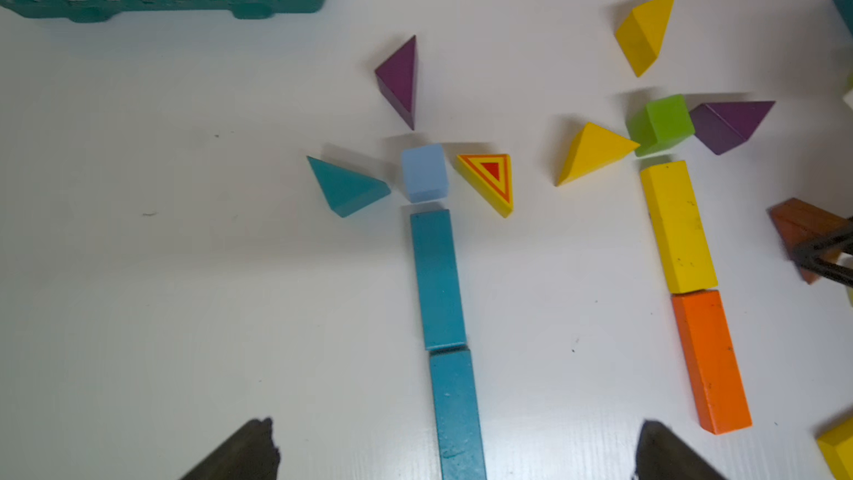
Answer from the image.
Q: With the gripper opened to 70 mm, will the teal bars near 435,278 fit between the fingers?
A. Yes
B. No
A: A. Yes
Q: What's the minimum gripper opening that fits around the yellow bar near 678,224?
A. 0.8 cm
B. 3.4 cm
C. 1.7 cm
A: B. 3.4 cm
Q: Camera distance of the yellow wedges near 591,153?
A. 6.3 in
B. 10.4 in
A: B. 10.4 in
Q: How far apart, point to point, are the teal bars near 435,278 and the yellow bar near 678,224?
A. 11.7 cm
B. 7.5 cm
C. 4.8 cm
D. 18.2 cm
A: D. 18.2 cm
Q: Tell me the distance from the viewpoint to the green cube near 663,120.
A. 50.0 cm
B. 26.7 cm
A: B. 26.7 cm
